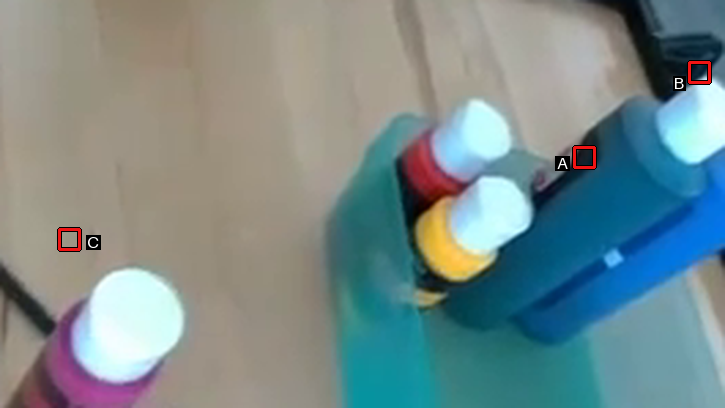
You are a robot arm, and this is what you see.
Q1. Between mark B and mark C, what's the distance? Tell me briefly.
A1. roughly 20.7 inches

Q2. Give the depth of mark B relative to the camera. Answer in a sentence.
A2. The camera is 27.7 inches from mark B.

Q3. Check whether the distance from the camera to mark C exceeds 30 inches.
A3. Nope.

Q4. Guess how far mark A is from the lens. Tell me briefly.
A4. 15.0 inches.

